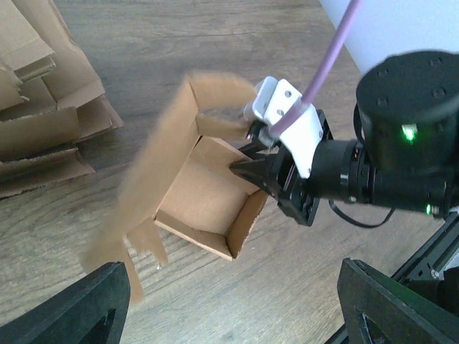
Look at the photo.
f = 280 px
Measured at the fingertips, my distance to the plain brown cardboard paper box @ x=181, y=189 is 27 centimeters.
